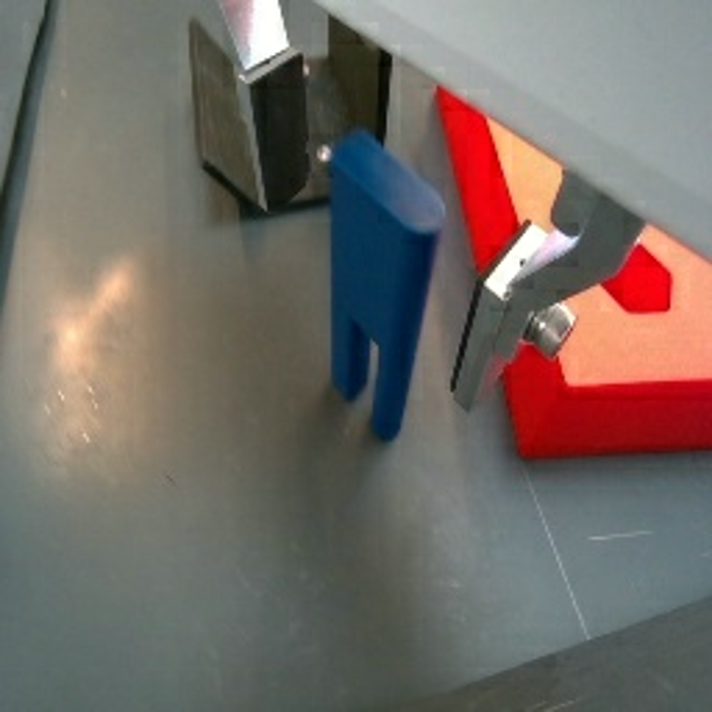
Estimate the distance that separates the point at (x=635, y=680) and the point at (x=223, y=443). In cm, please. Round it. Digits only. 17
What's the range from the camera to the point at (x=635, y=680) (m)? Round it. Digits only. 0.15
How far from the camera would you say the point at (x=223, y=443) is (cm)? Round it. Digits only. 20
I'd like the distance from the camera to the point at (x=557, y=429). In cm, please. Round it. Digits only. 18
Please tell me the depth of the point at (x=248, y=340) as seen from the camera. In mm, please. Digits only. 226
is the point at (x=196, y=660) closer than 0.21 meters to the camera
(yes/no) Yes
